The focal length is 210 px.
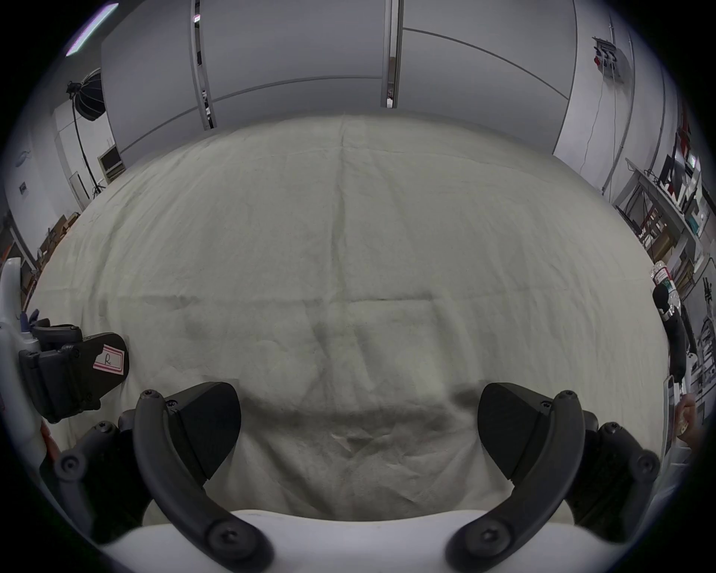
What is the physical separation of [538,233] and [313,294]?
0.657ft

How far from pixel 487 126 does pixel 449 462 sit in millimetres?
1459

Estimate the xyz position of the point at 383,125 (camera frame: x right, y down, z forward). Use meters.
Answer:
(0.047, -0.304, 0.321)

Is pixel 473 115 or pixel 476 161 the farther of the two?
pixel 473 115

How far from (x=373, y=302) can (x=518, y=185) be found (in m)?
0.267

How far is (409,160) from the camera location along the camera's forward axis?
0.205m

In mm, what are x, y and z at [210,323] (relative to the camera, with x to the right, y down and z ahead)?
(-78, 19, 94)

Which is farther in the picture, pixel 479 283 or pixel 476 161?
pixel 476 161

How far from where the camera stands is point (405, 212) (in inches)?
5.67

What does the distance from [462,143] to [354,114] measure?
28.6cm

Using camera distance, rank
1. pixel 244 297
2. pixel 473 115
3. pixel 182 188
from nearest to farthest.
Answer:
pixel 244 297, pixel 182 188, pixel 473 115

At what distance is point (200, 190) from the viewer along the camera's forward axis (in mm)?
175

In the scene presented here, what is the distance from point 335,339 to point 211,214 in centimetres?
15.2

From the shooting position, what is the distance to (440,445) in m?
0.067

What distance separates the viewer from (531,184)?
0.216 metres

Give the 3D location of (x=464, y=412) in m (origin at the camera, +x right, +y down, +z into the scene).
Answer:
(0.046, 0.053, 0.073)

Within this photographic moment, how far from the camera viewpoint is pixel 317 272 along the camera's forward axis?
0.366ft

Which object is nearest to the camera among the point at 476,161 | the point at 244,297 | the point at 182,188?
the point at 244,297

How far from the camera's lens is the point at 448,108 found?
0.803 m

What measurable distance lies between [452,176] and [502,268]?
0.125 metres

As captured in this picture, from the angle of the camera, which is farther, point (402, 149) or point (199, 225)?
point (402, 149)

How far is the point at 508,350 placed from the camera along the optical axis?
0.087 metres

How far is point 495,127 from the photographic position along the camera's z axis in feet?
2.739
